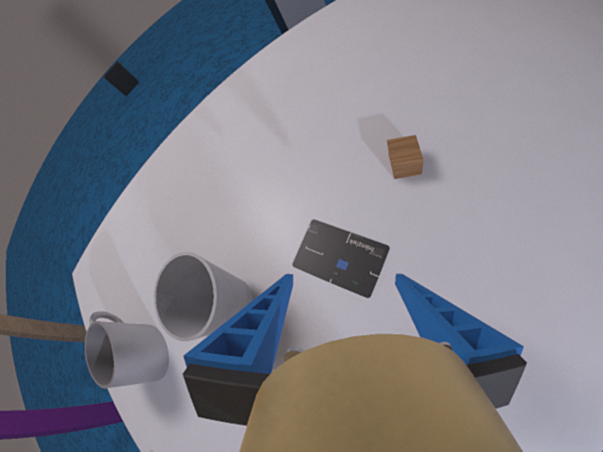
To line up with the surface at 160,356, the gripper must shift left.
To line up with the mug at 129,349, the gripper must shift left.
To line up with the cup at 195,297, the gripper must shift left.
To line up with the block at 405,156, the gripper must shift right.
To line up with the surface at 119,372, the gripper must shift left.
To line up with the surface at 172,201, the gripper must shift left.
